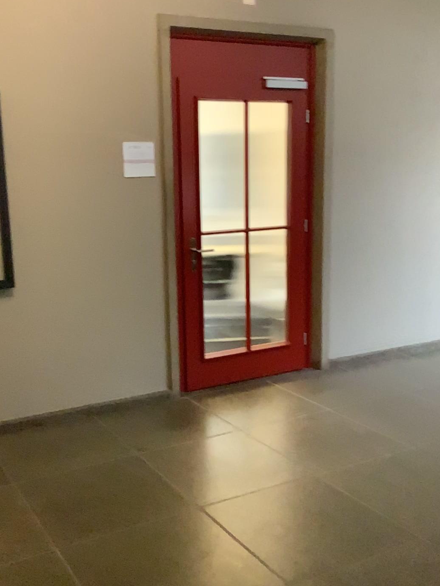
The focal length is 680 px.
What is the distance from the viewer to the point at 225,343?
4917 millimetres

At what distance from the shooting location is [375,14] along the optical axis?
4962 millimetres

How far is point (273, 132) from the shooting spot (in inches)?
189

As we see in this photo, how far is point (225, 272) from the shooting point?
4.78m

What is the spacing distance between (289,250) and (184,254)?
90 centimetres

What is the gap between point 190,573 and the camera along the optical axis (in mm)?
2584

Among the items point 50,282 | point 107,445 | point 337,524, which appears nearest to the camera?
point 337,524

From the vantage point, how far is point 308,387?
479 centimetres

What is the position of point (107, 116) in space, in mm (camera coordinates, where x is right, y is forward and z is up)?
(-685, 4086, 1073)

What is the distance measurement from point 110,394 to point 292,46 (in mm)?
2697

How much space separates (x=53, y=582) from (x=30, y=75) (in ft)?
8.86

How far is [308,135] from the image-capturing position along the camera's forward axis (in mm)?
4929

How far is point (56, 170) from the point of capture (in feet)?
13.0

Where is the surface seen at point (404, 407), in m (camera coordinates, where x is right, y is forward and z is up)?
(1.18, 4.38, -0.73)

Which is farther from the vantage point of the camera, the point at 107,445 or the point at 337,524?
the point at 107,445

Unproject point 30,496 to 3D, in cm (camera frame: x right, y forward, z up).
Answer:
(-90, 318, -97)

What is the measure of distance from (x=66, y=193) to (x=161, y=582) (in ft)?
7.74

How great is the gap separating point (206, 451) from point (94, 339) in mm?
1062

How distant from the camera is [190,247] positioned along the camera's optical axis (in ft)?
14.8

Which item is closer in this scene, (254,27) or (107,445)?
(107,445)

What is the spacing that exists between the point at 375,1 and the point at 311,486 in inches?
139

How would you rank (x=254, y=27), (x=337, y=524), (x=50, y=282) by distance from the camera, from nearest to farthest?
(x=337, y=524) → (x=50, y=282) → (x=254, y=27)
